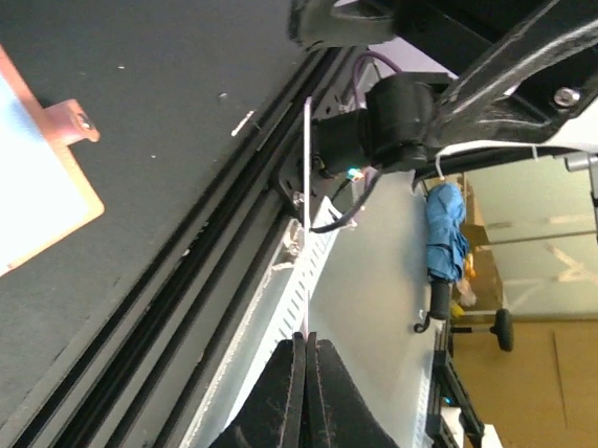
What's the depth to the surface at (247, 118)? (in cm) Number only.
37.5
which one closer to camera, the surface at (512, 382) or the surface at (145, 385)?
surface at (145, 385)
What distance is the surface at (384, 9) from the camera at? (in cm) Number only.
16.2
